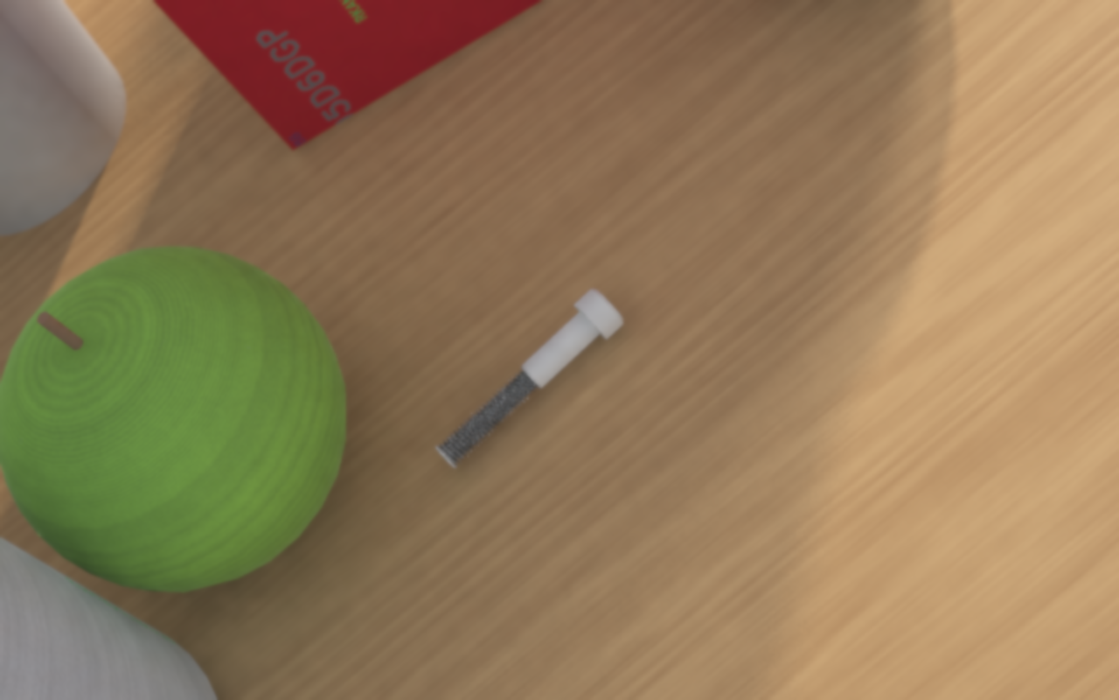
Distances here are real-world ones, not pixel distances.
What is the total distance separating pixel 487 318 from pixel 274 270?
5.9cm

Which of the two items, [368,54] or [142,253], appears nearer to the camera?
[142,253]

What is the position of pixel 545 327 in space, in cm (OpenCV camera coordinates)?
(-0.3, -0.4, 36.7)

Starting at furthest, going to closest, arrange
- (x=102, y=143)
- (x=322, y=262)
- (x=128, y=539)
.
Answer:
(x=102, y=143) > (x=322, y=262) > (x=128, y=539)

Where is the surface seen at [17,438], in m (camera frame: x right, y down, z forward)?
(-0.099, 0.016, 0.331)

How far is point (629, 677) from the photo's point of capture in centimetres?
32.3

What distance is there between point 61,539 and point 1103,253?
196mm

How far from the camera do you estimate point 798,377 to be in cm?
33.8

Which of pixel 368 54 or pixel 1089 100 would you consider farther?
pixel 368 54

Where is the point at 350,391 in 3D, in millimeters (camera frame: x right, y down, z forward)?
(-44, 9, 380)

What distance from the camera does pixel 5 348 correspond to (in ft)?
1.405

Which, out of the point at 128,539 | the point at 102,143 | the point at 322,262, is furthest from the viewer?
the point at 102,143

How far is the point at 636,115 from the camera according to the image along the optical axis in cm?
38.4

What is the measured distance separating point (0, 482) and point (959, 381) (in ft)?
0.707

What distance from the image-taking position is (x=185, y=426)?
0.322 m

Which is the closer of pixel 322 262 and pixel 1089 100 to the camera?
pixel 1089 100

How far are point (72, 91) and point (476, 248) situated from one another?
11.4 centimetres

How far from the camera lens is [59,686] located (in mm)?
299

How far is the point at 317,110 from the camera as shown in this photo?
1.353ft

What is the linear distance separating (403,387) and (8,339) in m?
0.113

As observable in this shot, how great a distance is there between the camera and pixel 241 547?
0.336 meters

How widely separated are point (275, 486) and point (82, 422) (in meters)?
0.036

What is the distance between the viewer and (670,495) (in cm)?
33.7
